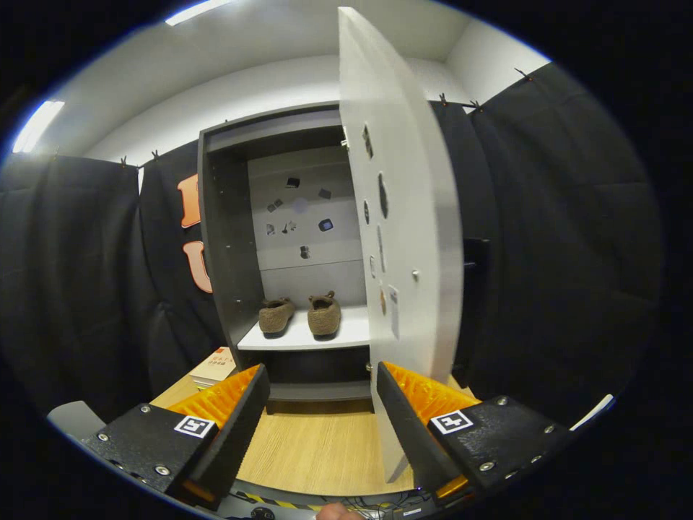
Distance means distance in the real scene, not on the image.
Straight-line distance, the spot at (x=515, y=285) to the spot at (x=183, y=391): 1.433 meters.
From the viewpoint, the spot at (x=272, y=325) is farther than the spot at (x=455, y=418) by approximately 0.460 meters.
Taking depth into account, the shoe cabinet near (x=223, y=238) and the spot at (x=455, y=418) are 0.579 meters apart.
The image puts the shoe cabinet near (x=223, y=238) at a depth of 0.514 meters.
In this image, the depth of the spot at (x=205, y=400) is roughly 0.080 meters.
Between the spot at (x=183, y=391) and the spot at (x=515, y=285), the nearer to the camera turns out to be the spot at (x=183, y=391).
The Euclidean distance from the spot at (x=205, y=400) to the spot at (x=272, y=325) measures 0.469 meters.
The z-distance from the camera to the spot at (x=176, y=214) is 0.911 meters.
